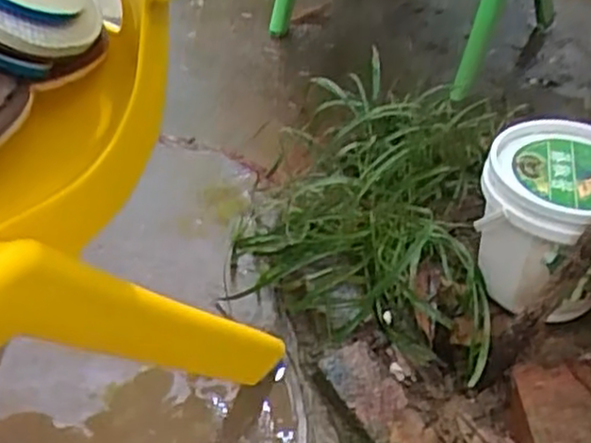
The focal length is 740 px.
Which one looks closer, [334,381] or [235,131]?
[334,381]

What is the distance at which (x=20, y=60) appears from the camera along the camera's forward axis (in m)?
0.35

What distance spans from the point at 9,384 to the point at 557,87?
2.430 ft

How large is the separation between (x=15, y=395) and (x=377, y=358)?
0.32m

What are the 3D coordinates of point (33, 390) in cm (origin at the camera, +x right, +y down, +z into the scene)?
(-22.8, 14.7, 65.2)

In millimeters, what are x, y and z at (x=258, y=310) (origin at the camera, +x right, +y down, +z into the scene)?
(-34, 83, 693)

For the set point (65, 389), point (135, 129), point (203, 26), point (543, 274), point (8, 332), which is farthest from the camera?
point (203, 26)

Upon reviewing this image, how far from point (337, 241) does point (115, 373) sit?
0.760ft

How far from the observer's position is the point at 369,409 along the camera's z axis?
0.57 metres

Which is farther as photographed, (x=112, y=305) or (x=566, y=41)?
(x=566, y=41)

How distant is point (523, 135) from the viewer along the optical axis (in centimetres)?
60.1

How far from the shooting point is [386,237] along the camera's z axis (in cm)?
66.7

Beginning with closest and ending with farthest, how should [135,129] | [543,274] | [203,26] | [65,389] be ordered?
[135,129] → [543,274] → [65,389] → [203,26]

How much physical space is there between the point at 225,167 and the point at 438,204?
0.25m

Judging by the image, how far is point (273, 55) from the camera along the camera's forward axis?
3.389 ft

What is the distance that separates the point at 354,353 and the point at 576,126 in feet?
0.85

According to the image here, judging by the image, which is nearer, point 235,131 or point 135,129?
point 135,129

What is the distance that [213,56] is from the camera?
1.02 metres

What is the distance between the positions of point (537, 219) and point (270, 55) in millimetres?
574

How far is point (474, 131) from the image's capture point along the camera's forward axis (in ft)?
2.43

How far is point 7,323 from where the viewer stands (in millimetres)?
354

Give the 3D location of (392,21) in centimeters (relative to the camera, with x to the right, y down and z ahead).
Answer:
(15.7, -32.4, 117.7)

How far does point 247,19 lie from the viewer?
1097 millimetres
